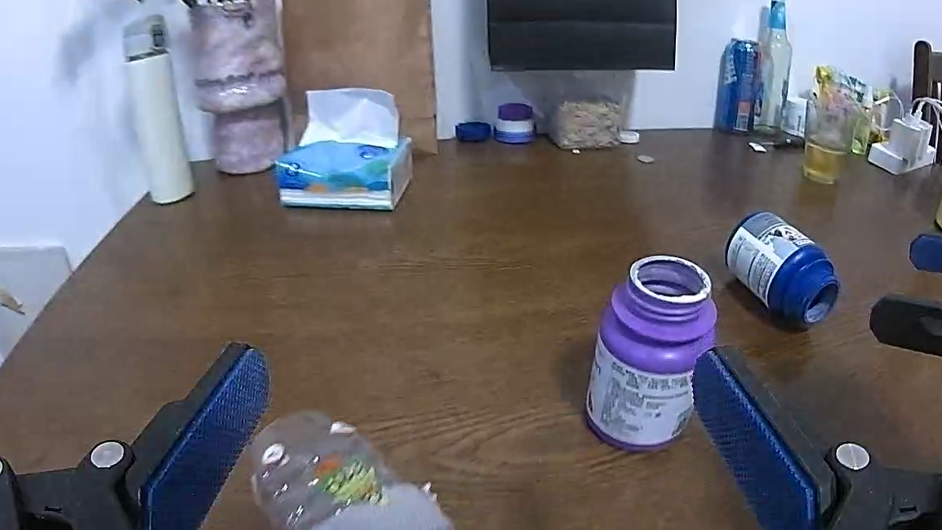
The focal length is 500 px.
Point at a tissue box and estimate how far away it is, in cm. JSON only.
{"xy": [335, 174], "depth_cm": 52.1}
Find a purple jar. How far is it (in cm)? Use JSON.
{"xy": [656, 325], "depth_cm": 22.2}
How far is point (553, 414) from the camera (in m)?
0.278
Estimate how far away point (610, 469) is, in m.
0.239
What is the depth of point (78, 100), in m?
0.655
